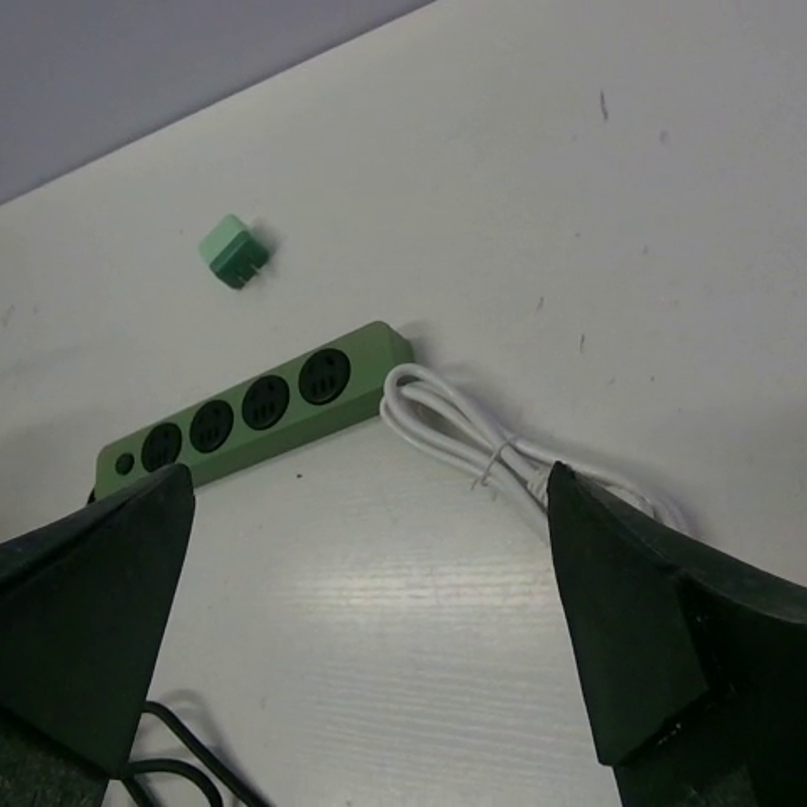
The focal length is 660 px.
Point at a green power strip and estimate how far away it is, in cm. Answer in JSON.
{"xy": [327, 390], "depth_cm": 39.4}
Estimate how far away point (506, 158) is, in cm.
43.0
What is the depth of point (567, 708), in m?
0.297
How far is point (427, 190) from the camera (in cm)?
45.5
